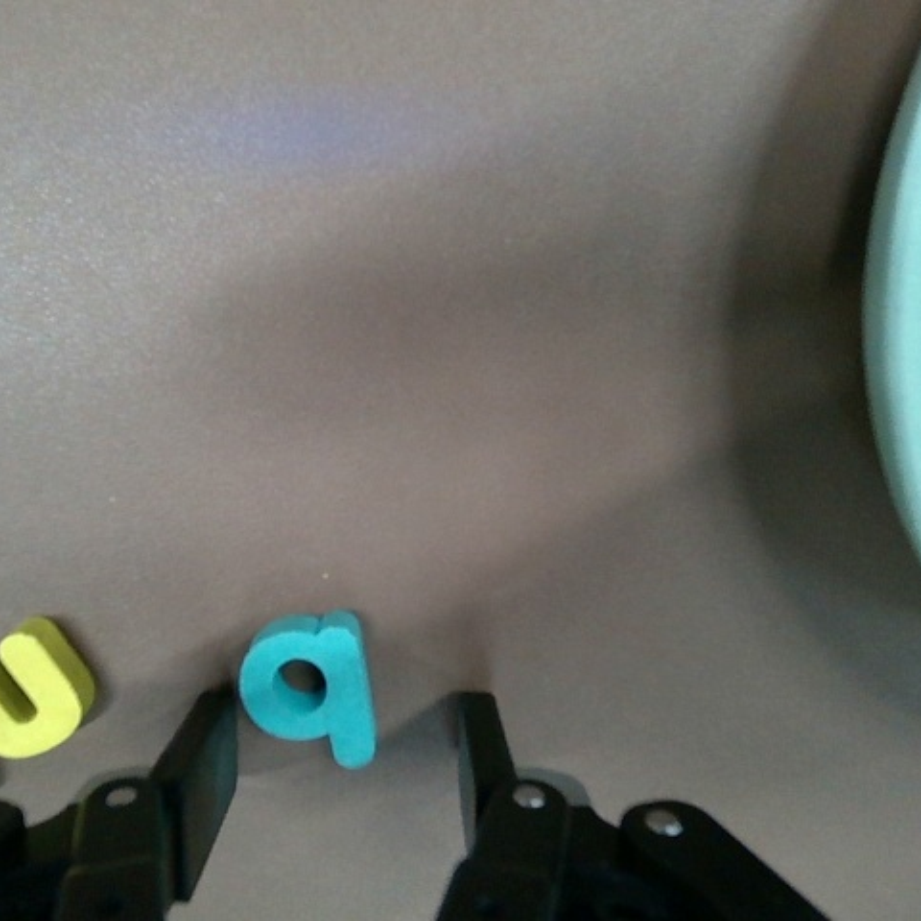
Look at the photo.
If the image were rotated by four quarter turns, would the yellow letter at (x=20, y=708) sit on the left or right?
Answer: left
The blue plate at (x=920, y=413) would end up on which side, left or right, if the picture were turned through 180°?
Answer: left
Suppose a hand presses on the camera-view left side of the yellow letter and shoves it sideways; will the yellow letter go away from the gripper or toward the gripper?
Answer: toward the gripper
